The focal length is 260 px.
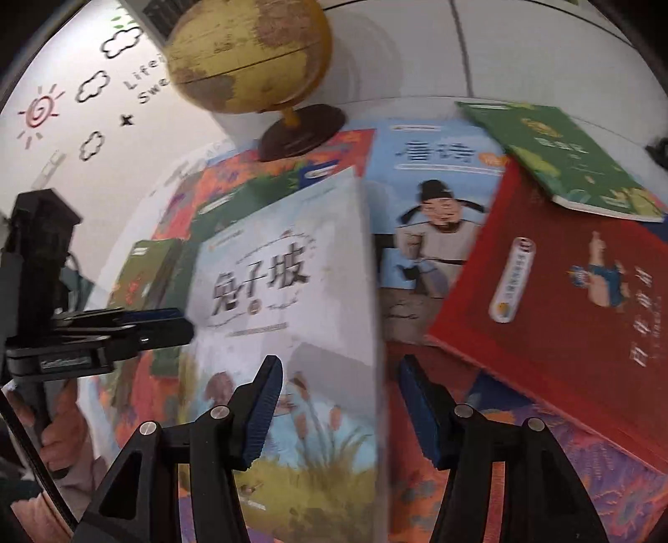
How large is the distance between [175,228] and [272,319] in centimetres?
27.3

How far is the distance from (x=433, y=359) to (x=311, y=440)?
0.073m

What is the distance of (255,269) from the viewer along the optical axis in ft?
0.547

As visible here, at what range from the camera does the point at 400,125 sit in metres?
0.202

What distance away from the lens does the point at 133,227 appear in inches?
19.00

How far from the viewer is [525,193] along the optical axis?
0.129m

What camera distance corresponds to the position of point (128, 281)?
0.944 feet

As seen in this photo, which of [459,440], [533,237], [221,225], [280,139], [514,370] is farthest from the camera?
[280,139]

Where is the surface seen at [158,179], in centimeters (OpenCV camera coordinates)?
(-54.0, -35.4, 58.1)

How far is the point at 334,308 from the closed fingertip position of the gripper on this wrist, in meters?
0.030

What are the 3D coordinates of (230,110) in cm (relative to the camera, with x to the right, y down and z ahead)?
(-12.1, -21.2, 21.7)

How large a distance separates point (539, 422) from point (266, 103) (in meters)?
0.345

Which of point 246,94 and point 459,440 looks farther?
point 246,94

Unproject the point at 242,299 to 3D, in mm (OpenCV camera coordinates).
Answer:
(-63, 2, 163)

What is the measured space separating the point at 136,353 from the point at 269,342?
8.6 cm

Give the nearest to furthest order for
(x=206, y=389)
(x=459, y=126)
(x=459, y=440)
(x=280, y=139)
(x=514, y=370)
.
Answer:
(x=459, y=440)
(x=514, y=370)
(x=206, y=389)
(x=459, y=126)
(x=280, y=139)

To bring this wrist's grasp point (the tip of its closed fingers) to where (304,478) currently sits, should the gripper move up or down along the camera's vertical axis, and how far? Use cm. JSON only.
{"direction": "down", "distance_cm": 5.6}

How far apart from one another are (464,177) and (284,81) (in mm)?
207

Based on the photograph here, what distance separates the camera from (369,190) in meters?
0.173

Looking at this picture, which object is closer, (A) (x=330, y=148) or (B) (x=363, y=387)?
(B) (x=363, y=387)

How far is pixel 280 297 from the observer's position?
0.489 feet

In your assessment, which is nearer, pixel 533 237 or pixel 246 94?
pixel 533 237

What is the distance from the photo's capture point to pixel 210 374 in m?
0.156

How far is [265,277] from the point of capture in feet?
0.525

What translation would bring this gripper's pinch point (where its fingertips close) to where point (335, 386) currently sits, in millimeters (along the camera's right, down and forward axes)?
(-2, 7, -11)

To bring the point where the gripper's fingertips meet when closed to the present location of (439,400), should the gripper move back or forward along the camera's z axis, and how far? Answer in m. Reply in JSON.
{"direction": "back", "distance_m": 0.049}
